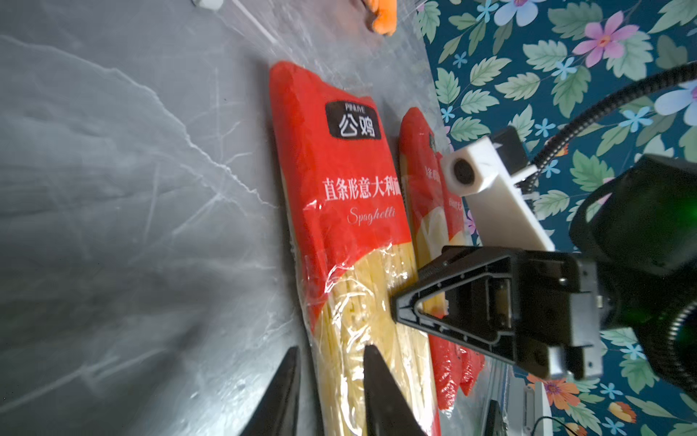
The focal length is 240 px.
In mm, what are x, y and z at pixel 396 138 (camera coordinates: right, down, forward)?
(79, -97, 311)

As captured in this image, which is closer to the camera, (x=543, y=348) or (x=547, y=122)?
(x=543, y=348)

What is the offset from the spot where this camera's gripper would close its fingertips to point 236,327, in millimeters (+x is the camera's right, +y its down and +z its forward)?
(-47, -2, 26)

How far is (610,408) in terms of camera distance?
1.592ft

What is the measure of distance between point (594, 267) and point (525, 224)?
0.133 feet

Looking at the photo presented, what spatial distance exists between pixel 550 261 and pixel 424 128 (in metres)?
0.192

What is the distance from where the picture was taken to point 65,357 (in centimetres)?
7.7

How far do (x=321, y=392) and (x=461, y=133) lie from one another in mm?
589

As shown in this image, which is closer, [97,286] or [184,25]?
[97,286]

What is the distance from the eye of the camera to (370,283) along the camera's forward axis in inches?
5.77

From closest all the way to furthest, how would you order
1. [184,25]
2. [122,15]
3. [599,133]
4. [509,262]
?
[122,15] → [184,25] → [509,262] → [599,133]

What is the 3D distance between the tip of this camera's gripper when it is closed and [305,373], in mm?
64

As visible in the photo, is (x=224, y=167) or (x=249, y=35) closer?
(x=224, y=167)

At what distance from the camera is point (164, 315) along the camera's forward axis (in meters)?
0.099

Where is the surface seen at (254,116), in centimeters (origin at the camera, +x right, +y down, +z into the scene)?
(-4.9, -6.0, 15.0)

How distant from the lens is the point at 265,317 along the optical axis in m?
0.132

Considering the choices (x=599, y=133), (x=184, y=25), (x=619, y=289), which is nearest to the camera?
(x=184, y=25)

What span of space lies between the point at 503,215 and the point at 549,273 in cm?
4.5

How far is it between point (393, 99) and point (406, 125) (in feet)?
0.207

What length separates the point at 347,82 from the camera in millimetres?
242

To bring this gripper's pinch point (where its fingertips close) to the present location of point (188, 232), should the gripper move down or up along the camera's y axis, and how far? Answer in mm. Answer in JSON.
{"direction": "up", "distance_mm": 46}

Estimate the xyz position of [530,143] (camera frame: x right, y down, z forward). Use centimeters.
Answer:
(39.5, -14.5, 48.8)

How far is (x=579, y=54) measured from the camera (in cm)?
42.5

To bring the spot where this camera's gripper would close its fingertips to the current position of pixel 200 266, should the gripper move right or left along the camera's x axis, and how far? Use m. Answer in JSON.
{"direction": "left", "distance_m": 0.061}

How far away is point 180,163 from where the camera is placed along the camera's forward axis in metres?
0.113

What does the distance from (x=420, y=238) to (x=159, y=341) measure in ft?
0.770

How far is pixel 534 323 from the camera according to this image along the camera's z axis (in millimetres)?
150
